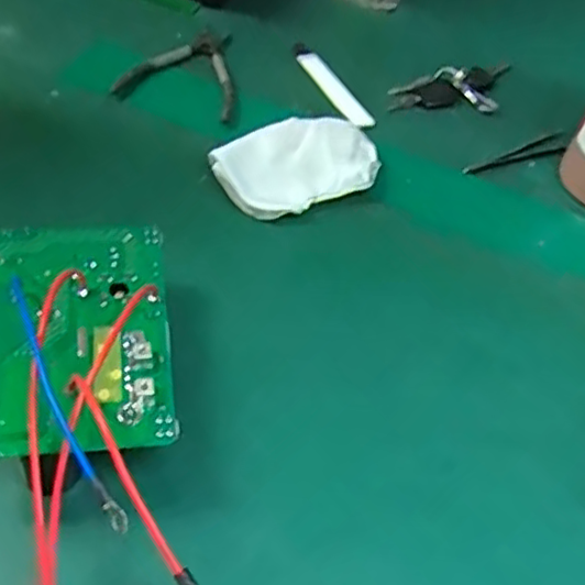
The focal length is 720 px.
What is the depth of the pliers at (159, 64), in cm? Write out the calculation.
Edge pixels: (109, 89), (234, 89)
True size across the line of sight ≈ 11.7 cm
Size in pixels = 234 - 109 = 125 px
Distance from the camera = focal length * true size / size in pixels = 720 * 11.7 / 125 = 67.4 cm
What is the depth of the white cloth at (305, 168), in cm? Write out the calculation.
Edge pixels: (224, 191), (369, 138)
True size across the line of sight ≈ 12.7 cm
Size in pixels = sqrt((369 - 224)^2 + (191 - 138)^2) = 154 px
Distance from the camera = focal length * true size / size in pixels = 720 * 12.7 / 154 = 59.4 cm
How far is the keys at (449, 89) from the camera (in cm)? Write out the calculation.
Edge pixels: (389, 110), (510, 66)
True size across the line of sight ≈ 12.5 cm
Size in pixels = sqrt((510 - 389)^2 + (110 - 66)^2) = 129 px
Distance from the camera = focal length * true size / size in pixels = 720 * 12.5 / 129 = 69.8 cm
